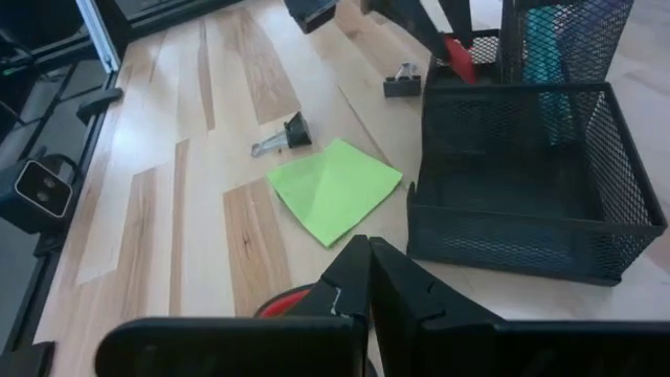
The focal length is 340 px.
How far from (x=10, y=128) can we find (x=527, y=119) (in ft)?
11.645

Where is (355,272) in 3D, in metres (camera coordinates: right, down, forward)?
(0.004, 0.018, 0.077)

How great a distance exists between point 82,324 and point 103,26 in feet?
1.654

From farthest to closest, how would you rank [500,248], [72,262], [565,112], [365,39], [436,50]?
1. [365,39]
2. [72,262]
3. [436,50]
4. [565,112]
5. [500,248]

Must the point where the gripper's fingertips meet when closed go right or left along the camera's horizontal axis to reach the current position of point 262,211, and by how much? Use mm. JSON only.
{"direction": "left", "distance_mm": 67}

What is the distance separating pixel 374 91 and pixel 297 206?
15.2cm

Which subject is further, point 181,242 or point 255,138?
point 255,138

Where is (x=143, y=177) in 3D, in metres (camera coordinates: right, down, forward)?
(-0.185, -0.014, 0.324)

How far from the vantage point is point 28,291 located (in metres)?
0.259

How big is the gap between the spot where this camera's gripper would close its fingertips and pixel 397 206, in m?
0.129

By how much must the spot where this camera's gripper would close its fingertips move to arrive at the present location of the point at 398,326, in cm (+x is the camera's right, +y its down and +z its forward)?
(0.3, 1.0, -3.8)

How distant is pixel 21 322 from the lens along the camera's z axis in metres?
0.241

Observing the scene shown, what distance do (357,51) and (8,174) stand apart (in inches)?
13.64

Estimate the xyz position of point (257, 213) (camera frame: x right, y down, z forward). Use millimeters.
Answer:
(-61, 16, 259)

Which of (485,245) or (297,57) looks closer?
(485,245)

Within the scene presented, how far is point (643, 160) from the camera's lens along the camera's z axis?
0.704 feet

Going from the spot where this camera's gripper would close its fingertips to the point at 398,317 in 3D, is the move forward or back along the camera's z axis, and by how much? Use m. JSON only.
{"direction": "back", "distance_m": 0.038}

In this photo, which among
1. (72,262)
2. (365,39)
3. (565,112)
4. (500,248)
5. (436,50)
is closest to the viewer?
(500,248)

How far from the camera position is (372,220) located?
9.11 inches

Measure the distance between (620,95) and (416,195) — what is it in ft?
0.588

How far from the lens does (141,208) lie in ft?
0.961

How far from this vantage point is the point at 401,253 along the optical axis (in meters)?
0.090

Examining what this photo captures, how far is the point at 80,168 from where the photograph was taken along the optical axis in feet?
1.182

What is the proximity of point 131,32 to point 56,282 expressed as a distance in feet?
1.672

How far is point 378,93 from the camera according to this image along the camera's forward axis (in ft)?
1.072

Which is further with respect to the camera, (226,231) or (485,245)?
(226,231)

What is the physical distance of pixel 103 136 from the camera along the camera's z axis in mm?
397
